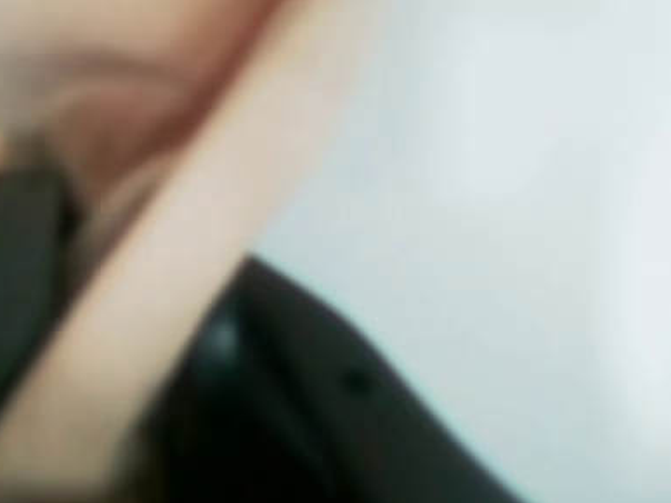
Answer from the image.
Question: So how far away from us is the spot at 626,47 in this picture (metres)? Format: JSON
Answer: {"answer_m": 0.134}

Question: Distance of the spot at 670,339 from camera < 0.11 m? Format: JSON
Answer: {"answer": false}

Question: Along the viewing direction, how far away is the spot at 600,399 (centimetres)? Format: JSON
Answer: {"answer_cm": 13.9}

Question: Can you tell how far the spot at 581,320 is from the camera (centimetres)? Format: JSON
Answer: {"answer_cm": 13.7}

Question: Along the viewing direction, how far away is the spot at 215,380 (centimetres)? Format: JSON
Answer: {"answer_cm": 8.7}

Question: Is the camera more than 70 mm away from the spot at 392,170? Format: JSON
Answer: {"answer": true}

